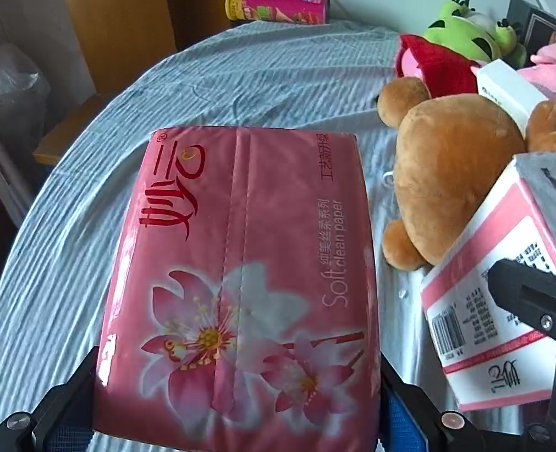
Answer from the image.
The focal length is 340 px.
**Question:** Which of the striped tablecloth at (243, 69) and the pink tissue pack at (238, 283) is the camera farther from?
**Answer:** the striped tablecloth

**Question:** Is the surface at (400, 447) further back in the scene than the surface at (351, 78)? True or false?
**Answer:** false

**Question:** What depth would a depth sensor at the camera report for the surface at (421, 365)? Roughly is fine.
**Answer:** roughly 21 centimetres

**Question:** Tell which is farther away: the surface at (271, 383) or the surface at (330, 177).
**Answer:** the surface at (330, 177)

